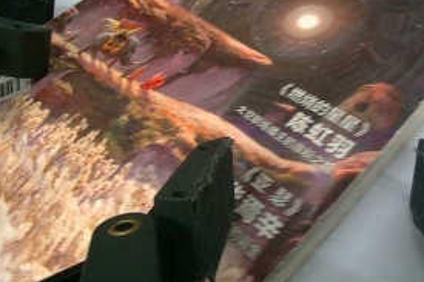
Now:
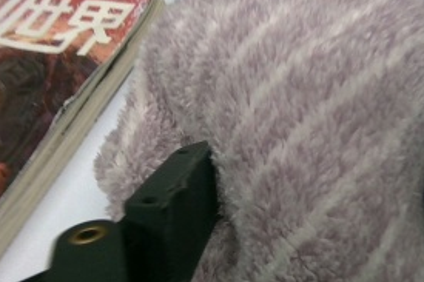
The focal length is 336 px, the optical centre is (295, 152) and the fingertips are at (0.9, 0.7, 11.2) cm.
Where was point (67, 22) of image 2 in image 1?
out of view
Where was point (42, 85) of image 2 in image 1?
[422, 6]
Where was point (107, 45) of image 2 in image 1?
out of view
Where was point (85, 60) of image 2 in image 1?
out of view
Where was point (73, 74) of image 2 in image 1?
out of view
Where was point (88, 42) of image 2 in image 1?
out of view
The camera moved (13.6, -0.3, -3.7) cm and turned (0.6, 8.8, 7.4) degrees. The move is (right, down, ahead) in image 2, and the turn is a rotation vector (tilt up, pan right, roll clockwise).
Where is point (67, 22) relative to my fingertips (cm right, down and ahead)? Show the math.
Same point in image 1: out of view, so can't triangulate
Estimated depth ≈ 18.5 cm
Right of the camera ≈ -12.7 cm
Down from the camera ≈ -7.2 cm
From the fingertips = (right, down, depth) - fingertips = (-12.7, -7.2, 18.5) - (0.9, 0.7, 11.2) = (-13.6, -7.9, 7.3) cm
If I closed now, would that point be between the fingertips? no
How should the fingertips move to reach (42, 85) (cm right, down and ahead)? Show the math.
Same point in image 1: (422, 6)
Lens distortion: small
Corrected for the turn = (422, 6) rotated by (-0.6, -8.8, -7.4) degrees = (347, 5)
Disparity in x = 347 - 42 = 305 px
Pixels from centre = 347 - 295 = 52 px
Depth = (focal length * move right - pixels from centre * move ahead) / disparity = (336 * 13.6 - 52 * (-3.7)) / 305 = (4569.6 - (-192.4)) / 305 = 4762 / 305 = 15.6 cm
Right of the camera ≈ -11.9 cm
Down from the camera ≈ -3.1 cm
From the fingertips = (right, down, depth) - fingertips = (-11.9, -3.1, 15.6) - (0.9, 0.7, 11.2) = (-12.8, -3.8, 4.4) cm
If I closed now, would that point be between the fingertips? no
